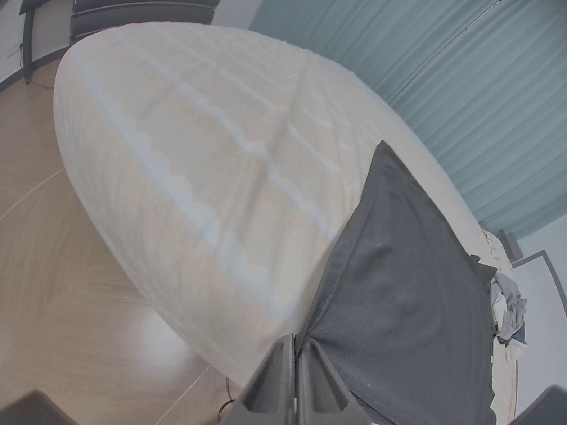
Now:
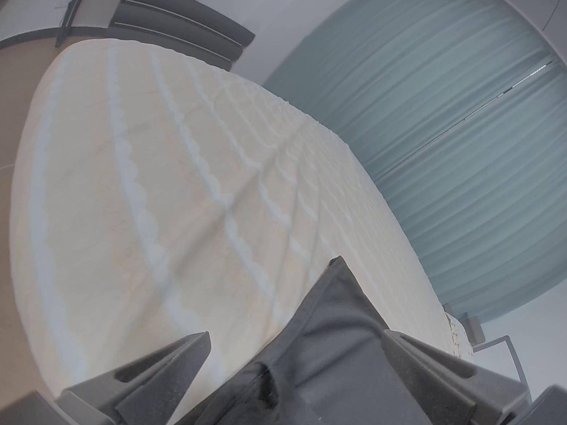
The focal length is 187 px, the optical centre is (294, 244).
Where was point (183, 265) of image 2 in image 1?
[272, 153]
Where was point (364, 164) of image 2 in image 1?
[373, 89]
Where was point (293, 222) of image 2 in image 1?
[335, 130]
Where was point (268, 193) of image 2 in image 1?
[308, 110]
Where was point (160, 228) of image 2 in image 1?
[245, 132]
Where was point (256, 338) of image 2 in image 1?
[340, 204]
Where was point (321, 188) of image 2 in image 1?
[345, 107]
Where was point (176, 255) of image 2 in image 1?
[265, 147]
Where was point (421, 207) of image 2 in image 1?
[441, 123]
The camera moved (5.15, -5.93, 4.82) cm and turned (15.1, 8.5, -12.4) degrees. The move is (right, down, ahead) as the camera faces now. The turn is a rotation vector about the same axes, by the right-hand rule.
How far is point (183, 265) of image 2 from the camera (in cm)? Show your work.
Same point in image 1: (272, 153)
Lens distortion: too large to triangulate
Depth ≈ 12.6 cm
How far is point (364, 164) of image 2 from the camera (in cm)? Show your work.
Same point in image 1: (373, 89)
Lens distortion: too large to triangulate
Depth ≈ 147.3 cm
